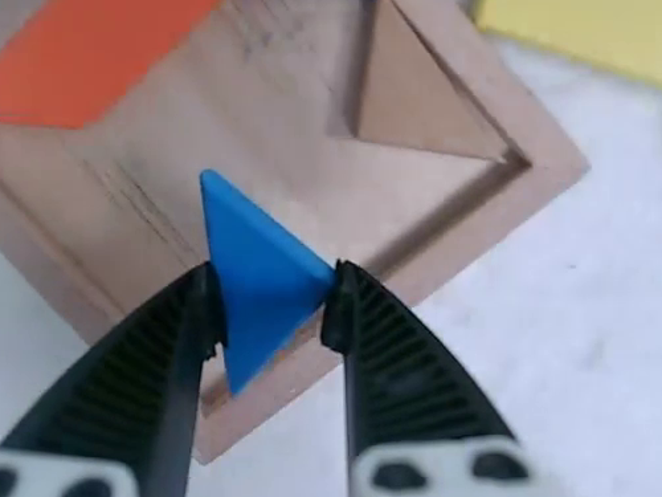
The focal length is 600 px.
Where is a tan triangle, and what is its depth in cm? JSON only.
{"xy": [413, 108], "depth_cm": 15.8}
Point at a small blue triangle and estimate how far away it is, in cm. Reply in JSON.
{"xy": [276, 281], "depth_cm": 12.4}
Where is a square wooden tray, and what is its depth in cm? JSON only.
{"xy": [90, 208], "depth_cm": 16.8}
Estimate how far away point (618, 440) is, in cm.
17.2
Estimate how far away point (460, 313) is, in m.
0.169
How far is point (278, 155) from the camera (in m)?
0.162
